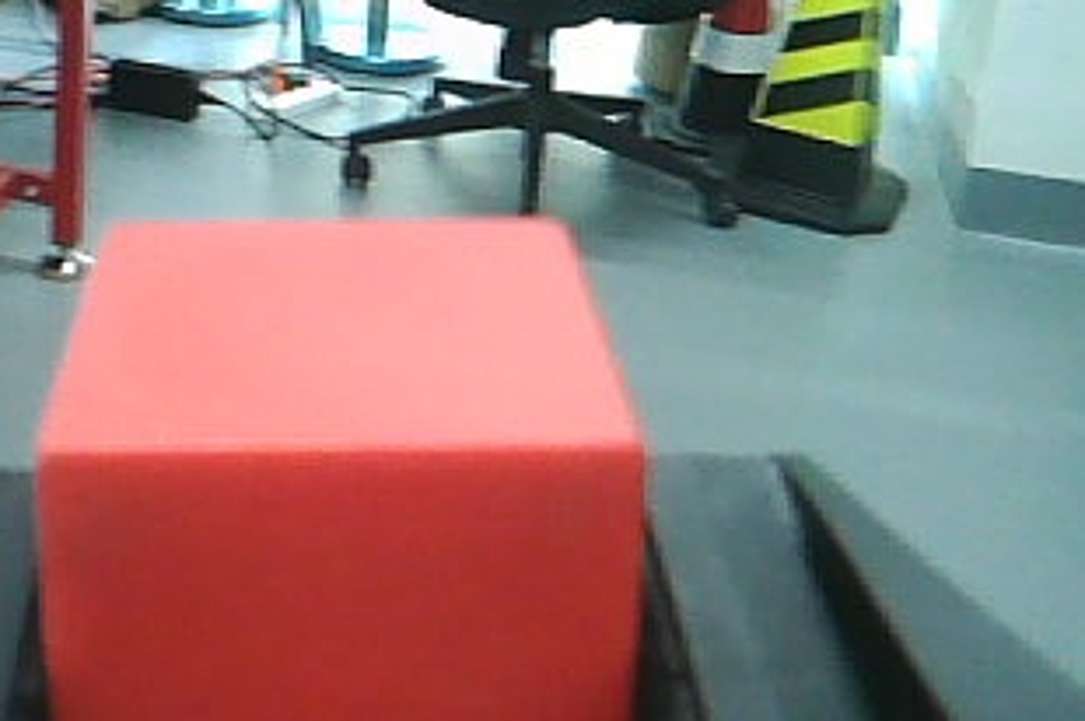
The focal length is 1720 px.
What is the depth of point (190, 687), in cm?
9.9
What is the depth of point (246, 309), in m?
0.102
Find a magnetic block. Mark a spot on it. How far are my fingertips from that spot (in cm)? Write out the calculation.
Where the fingertips would meet: at (323, 534), depth ≈ 12.0 cm
Magnetic block: at (341, 488), depth ≈ 9.8 cm
Forward = object depth − fingertip depth = 9.8 − 12.0 = -2.2 cm
Right of the fingertips ≈ 0.1 cm
Down from the fingertips ≈ -0.8 cm
Distance = √(forward² + right² + down²) = √((-2.2)² + 0.1² + (-0.8)²) = 2.3 cm
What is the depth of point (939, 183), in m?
3.101
